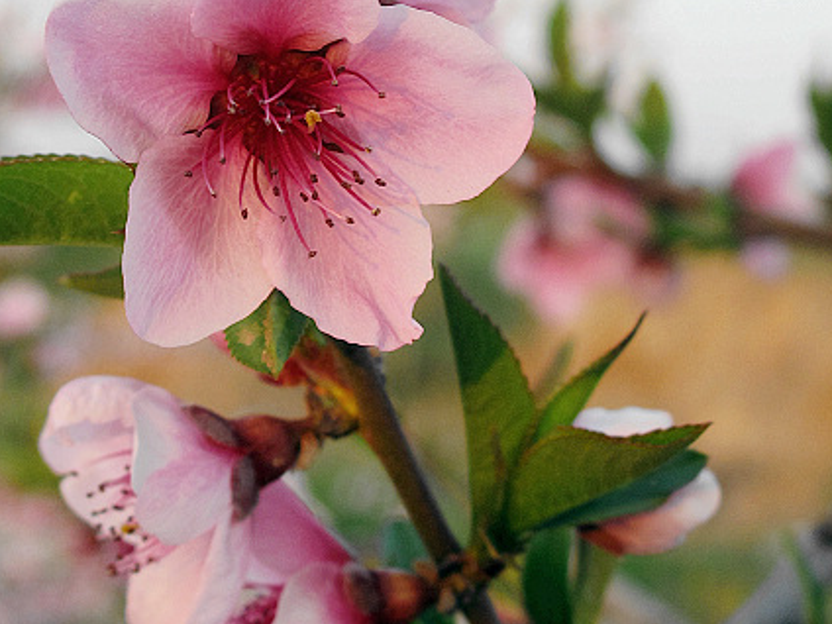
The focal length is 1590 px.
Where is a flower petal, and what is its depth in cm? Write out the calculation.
Location: (187, 248)
Endpoints: (177, 138), (195, 338)
Apparent size = sqrt((195 - 177)**2 + (338 - 138)**2) = 201 px
True size ~ 1.5 cm
Depth = focal length * true size / apparent size = 1590 * 1.5 / 201 = 11.9 cm
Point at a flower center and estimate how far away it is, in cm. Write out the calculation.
Location: (293, 140)
Endpoints: (242, 55), (342, 222)
Apparent size = sqrt((342 - 242)**2 + (222 - 55)**2) = 195 px
True size ~ 1.6 cm
Depth = focal length * true size / apparent size = 1590 * 1.6 / 195 = 13.0 cm
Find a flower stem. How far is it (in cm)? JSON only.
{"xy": [477, 597], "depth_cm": 13.2}
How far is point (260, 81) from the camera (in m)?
0.128
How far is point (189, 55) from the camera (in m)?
0.122
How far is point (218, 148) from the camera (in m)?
0.127
